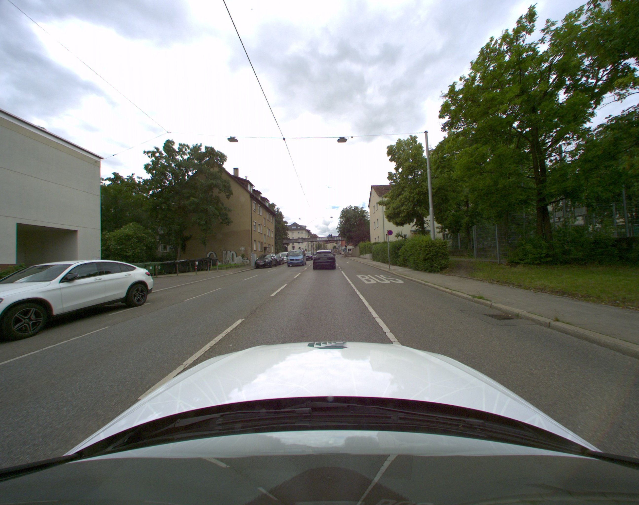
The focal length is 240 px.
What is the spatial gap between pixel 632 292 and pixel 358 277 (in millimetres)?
9946

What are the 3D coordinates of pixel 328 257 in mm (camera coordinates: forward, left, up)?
(19819, -393, -504)

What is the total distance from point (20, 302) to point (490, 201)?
17.6 meters

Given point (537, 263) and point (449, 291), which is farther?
point (537, 263)

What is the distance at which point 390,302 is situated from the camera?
693 cm

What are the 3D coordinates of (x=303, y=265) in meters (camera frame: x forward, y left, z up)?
(27.08, 2.33, -1.59)

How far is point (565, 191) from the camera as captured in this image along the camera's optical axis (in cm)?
921

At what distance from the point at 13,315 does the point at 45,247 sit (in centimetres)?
1906

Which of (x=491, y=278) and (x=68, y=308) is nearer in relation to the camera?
(x=68, y=308)

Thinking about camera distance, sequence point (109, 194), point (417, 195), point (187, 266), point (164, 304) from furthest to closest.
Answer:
point (109, 194) > point (187, 266) > point (417, 195) > point (164, 304)

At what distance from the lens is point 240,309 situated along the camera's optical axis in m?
6.51

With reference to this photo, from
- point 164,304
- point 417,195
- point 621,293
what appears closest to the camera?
point 621,293

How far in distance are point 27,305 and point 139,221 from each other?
109 ft

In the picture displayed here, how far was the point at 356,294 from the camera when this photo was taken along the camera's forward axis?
329 inches

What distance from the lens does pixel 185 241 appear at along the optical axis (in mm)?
32969

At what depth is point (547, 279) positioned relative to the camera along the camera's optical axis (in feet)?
25.3

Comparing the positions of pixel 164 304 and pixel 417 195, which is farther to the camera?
pixel 417 195

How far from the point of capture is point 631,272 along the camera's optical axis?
7582 millimetres

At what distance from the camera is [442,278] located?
431 inches

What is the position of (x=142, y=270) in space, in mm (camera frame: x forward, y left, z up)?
(8386, 6352, -658)

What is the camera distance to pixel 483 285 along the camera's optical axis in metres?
8.63

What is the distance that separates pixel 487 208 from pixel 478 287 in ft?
24.2

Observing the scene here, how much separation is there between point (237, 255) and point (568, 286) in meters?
32.2
